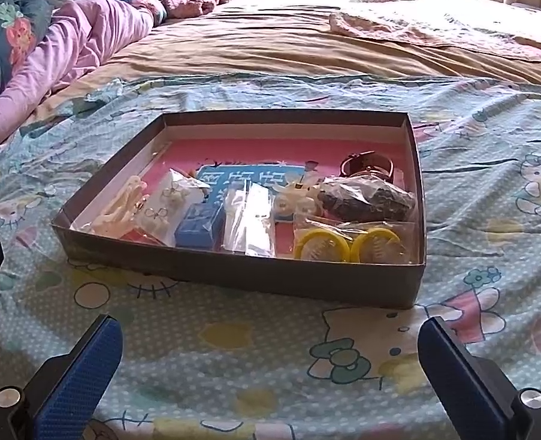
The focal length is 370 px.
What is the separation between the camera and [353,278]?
0.729ft

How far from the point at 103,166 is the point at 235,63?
45.8 cm

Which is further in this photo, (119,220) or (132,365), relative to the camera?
(119,220)

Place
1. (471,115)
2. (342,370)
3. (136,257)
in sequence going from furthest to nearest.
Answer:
(471,115)
(136,257)
(342,370)

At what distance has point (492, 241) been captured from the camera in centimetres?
25.7

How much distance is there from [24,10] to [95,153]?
56.2cm

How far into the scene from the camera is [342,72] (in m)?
0.60

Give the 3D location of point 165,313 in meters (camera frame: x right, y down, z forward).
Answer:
(-0.075, 0.066, 0.249)

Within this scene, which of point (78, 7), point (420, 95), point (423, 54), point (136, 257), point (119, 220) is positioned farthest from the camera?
point (78, 7)

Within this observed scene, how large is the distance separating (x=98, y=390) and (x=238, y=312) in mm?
156

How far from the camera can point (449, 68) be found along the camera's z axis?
1.913ft

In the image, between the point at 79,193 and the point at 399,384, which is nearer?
the point at 399,384

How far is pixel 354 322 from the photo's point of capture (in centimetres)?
22.6

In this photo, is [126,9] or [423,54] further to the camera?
[126,9]

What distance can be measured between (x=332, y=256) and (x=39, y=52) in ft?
2.99

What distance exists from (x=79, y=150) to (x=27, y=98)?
36.5 cm

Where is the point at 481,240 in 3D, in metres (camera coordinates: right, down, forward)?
(0.170, 0.016, 0.260)

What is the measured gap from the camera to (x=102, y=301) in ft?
0.85

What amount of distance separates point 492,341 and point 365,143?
0.26m

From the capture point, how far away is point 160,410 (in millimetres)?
186

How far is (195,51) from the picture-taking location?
2.831 feet

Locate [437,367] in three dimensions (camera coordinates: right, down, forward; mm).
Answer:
(50, 44, 96)

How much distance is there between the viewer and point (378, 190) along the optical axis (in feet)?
0.85
